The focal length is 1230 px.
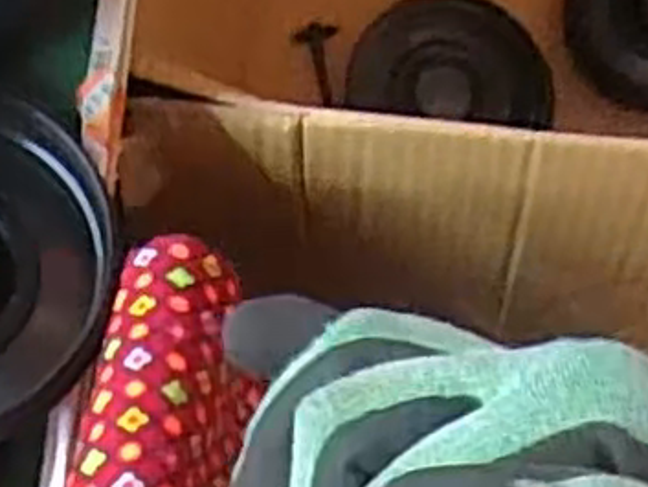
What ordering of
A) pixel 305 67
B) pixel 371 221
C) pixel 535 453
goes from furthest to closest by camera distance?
pixel 305 67 → pixel 371 221 → pixel 535 453

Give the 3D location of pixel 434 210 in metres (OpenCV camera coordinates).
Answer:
(0.043, -0.013, 0.479)

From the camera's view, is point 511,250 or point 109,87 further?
point 511,250

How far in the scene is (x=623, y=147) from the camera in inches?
17.65

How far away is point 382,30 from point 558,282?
30.3 cm

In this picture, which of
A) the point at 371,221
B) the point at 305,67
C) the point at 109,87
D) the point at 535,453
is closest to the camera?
the point at 535,453

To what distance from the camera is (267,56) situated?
2.670ft

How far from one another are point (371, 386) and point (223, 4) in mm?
625

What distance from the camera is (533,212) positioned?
1.562 feet

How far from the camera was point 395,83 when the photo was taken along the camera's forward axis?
0.78 metres

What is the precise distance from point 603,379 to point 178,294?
181 mm

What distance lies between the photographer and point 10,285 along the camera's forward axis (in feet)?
1.33

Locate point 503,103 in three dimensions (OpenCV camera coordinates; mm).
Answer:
(114, -88, 784)

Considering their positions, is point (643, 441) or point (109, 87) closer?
point (643, 441)

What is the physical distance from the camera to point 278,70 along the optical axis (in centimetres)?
81.4

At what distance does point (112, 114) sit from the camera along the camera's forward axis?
1.406ft

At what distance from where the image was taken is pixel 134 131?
458mm

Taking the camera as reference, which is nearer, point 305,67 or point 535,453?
point 535,453

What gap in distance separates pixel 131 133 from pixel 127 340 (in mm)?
125

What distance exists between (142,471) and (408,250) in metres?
0.21

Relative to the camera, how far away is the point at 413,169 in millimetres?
464

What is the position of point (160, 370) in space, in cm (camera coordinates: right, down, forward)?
(-4.6, 3.6, 34.4)

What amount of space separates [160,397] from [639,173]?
21.0 centimetres
